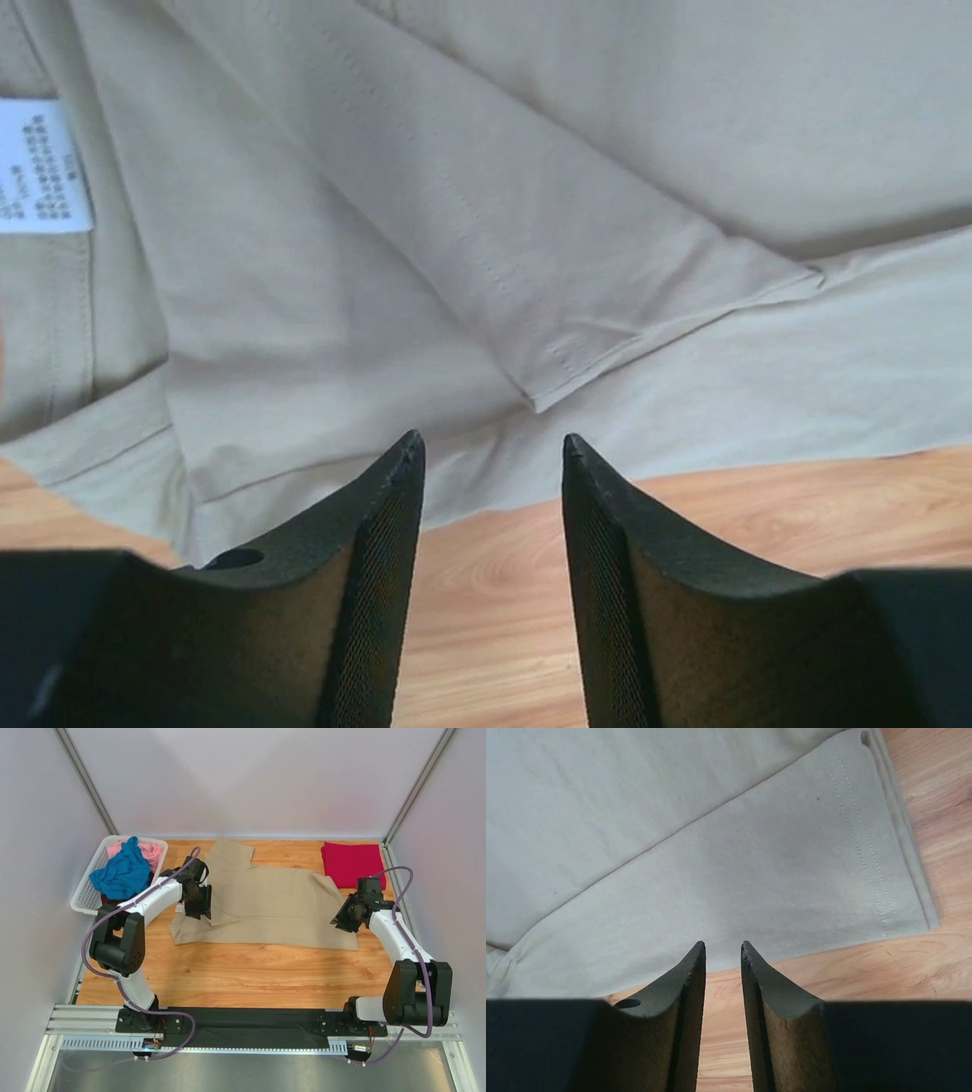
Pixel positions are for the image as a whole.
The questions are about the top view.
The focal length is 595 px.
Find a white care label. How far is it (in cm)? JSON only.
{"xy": [37, 167], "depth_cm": 14.2}
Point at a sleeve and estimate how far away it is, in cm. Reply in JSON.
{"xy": [608, 288], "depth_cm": 18.4}
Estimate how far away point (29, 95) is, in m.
0.14
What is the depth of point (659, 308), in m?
0.18
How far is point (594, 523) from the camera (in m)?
0.10
